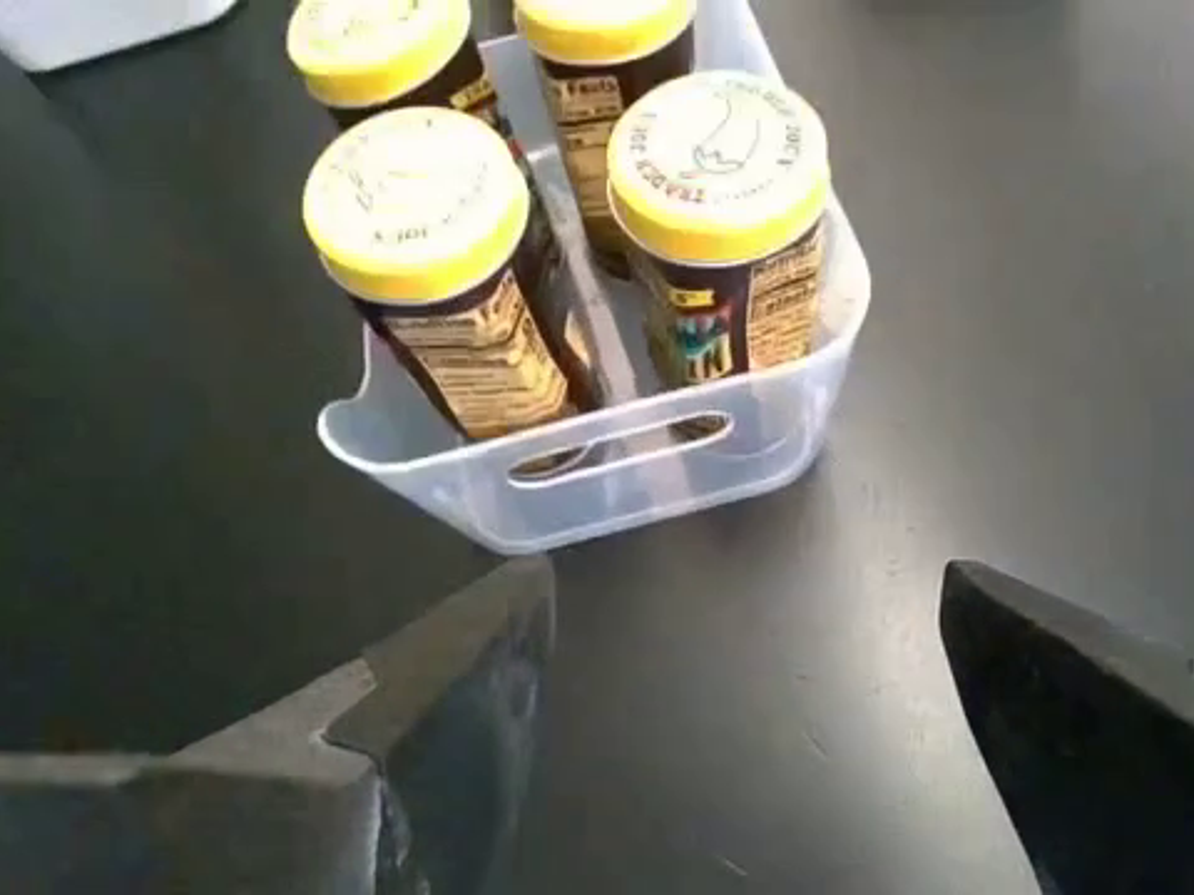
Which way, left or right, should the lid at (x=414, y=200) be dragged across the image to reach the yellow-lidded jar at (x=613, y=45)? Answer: right
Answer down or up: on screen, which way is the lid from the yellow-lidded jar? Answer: down
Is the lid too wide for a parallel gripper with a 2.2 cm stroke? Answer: yes
